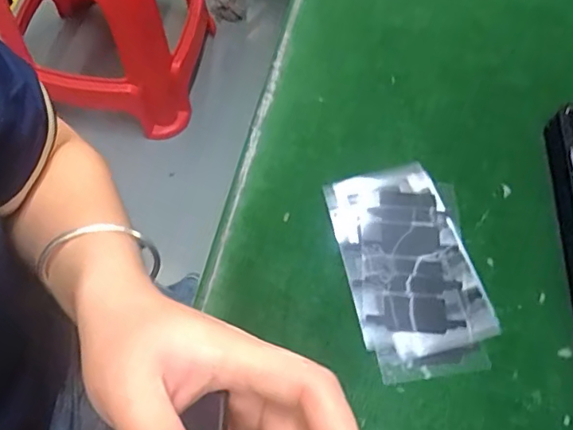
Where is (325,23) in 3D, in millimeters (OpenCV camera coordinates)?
(27, -137, 384)

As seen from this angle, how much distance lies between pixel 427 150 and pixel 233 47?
47.37 inches

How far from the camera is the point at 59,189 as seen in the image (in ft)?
1.10

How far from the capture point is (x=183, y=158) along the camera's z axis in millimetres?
1500

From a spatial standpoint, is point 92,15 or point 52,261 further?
point 92,15

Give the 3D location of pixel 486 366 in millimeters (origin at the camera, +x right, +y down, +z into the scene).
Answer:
(101, 77, 275)

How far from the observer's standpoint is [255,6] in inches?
54.63

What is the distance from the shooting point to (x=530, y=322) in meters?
0.29

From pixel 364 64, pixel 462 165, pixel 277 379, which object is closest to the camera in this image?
pixel 277 379

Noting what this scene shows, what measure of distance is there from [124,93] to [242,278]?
36.32 inches

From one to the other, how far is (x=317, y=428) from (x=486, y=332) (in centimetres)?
14.1

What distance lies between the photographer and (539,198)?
32.3 centimetres

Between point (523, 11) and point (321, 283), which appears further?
point (523, 11)

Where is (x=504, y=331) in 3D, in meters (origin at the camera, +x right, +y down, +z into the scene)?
(0.113, 0.061, 0.284)

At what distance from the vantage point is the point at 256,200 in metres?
0.31

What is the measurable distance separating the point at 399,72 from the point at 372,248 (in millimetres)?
134

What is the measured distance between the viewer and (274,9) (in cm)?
137.5

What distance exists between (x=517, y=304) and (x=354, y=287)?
88 mm

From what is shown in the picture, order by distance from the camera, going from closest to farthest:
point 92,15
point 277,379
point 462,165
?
1. point 277,379
2. point 462,165
3. point 92,15

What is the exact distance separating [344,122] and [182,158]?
3.966ft

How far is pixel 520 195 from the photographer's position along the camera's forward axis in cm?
32.5

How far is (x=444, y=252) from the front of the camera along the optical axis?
0.985ft

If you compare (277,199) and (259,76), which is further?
(259,76)
